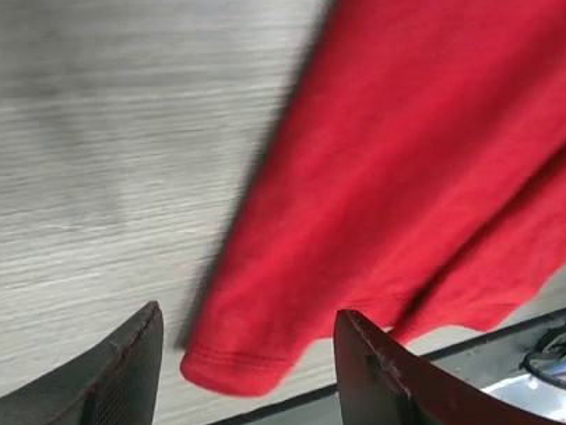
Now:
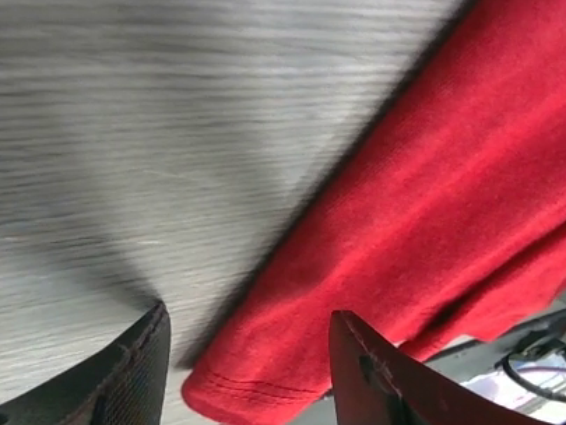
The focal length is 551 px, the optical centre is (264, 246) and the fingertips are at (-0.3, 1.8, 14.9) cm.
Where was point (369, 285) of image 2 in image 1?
[313, 263]
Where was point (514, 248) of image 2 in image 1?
[466, 231]
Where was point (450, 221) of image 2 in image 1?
[371, 202]
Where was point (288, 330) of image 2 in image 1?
[255, 305]
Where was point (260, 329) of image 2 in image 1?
[230, 303]
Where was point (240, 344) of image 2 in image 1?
[216, 317]
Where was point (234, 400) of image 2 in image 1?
[219, 369]
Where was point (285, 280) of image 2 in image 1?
[240, 259]
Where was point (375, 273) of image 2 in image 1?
[318, 253]
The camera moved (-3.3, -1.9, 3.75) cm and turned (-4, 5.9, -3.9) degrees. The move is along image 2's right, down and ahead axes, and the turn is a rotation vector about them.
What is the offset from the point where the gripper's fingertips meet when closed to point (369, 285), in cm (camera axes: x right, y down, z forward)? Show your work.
In image 1: (313, 263)
Lens distortion: small
Without the rotation = (313, 263) rotated by (4, -5.9, 3.9) degrees = (256, 226)
Shift in x = 256 − 369 = -113 px
Pixels from centre = 256 − 264 = -8 px
Depth = (focal length × move right − pixels from centre × move ahead) / shift = (551 × (-3.3) − (-8) × 3.75) / (-113) = (-1818.3 − (-30)) / (-113) = -1788.3 / (-113) = 15.8 cm
Right of the camera = (x − centre x) × depth / focal length = (369 − 264) × 15.8 / 551 = 3.0 cm
Down from the camera = (y − centre y) × depth / focal length = (285 − 246) × 15.8 / 551 = 1.1 cm
Offset = (right, down, depth) − fingertips = (3.0, 1.1, 15.8) − (-0.3, 1.8, 14.9) = (3.3, -0.7, 0.9) cm
Would the fingertips close on that exact spot? maybe
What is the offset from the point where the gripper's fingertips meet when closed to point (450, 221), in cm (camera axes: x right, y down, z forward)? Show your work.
In image 1: (371, 202)
Lens distortion: small
Without the rotation = (371, 202) rotated by (4, -5.9, 3.9) degrees = (318, 169)
Shift in x = 318 − 450 = -132 px
Pixels from centre = 318 − 264 = 54 px
Depth = (focal length × move right − pixels from centre × move ahead) / shift = (551 × (-3.3) − 54 × 3.75) / (-132) = (-1818.3 − 202.5) / (-132) = -2020.8 / (-132) = 15.3 cm
Right of the camera = (x − centre x) × depth / focal length = (450 − 264) × 15.3 / 551 = 5.2 cm
Down from the camera = (y − centre y) × depth / focal length = (221 − 246) × 15.3 / 551 = -0.7 cm
Offset = (right, down, depth) − fingertips = (5.2, -0.7, 15.3) − (-0.3, 1.8, 14.9) = (5.5, -2.5, 0.4) cm
Would the fingertips close on that exact spot? no
